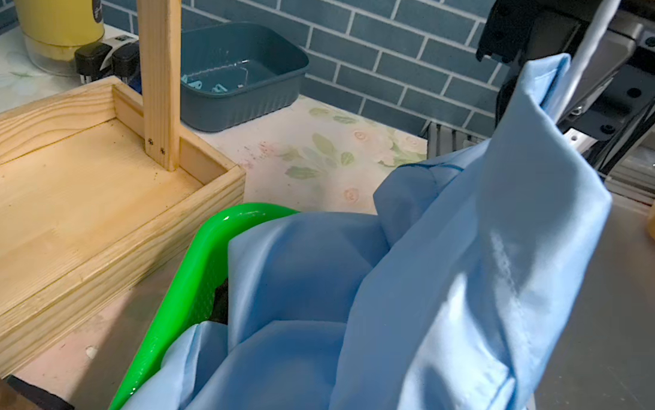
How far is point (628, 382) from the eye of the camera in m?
0.480

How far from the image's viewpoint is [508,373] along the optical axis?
115mm

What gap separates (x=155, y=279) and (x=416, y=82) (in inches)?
22.50

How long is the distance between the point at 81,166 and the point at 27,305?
217 mm

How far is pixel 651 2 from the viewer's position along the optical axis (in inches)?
9.25

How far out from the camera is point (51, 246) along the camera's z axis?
0.380 metres

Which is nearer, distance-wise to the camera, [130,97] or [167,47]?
[167,47]

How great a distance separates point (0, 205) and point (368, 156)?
0.485 metres

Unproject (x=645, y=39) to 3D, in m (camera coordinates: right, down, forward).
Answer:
(0.161, -0.076, 0.234)

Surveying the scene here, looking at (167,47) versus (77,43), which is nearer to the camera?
(167,47)

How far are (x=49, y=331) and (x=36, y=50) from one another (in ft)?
1.444

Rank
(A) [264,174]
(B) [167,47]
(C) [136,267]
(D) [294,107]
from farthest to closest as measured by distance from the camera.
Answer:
(D) [294,107] → (A) [264,174] → (B) [167,47] → (C) [136,267]

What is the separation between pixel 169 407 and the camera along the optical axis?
0.215 m

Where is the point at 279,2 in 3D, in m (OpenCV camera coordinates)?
(-0.088, -0.317, 0.730)

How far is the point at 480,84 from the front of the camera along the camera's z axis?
755mm

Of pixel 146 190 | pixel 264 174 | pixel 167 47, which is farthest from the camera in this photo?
pixel 264 174

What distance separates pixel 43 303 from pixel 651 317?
0.715m

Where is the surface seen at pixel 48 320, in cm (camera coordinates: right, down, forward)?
(-22.9, 8.9, 30.1)

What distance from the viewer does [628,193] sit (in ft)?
2.608

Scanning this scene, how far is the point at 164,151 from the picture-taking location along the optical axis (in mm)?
489

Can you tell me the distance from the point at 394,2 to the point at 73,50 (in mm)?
492

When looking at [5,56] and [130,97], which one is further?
[5,56]

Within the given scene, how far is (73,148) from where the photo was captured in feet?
1.575
